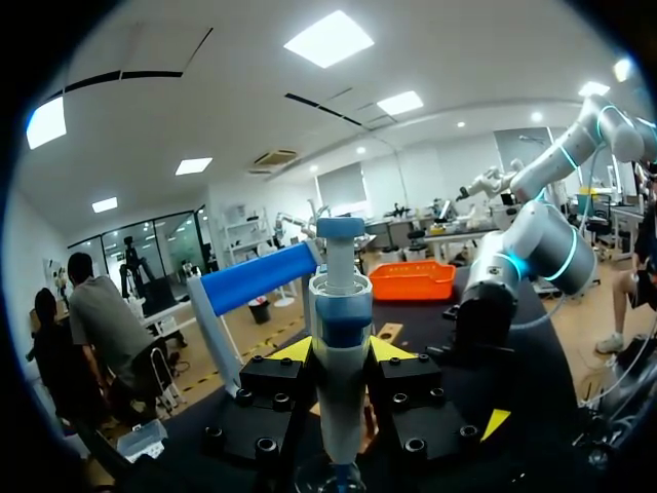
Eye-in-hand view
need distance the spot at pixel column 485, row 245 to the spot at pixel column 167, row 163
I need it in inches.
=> 153.1 in
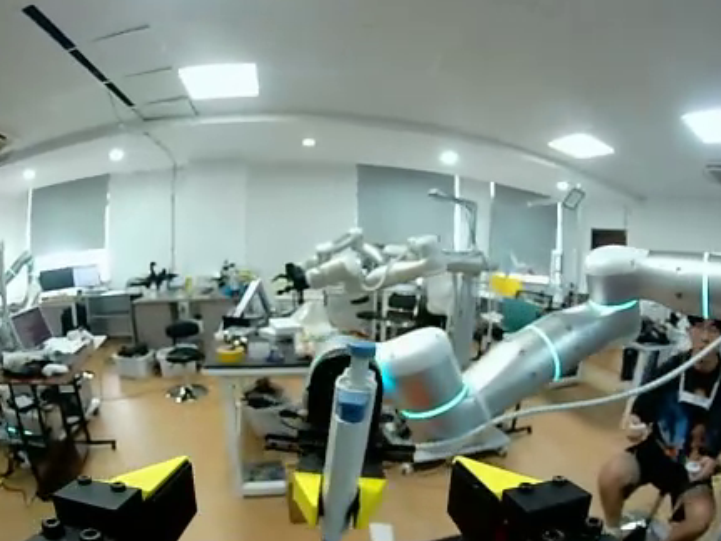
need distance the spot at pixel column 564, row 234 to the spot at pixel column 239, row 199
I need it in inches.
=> 233.6 in
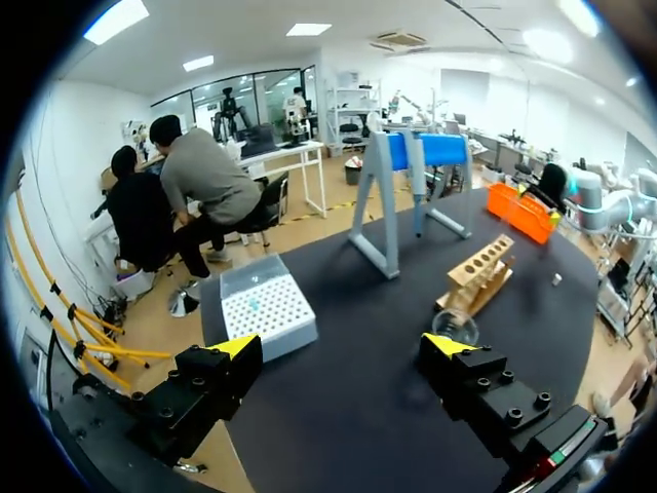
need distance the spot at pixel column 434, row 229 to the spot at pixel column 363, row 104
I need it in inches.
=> 189.7 in
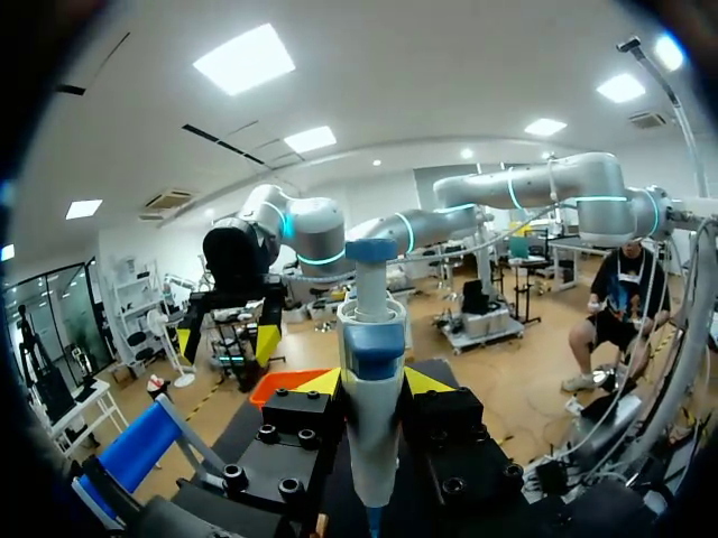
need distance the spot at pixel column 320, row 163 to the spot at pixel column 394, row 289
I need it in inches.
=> 108.1 in
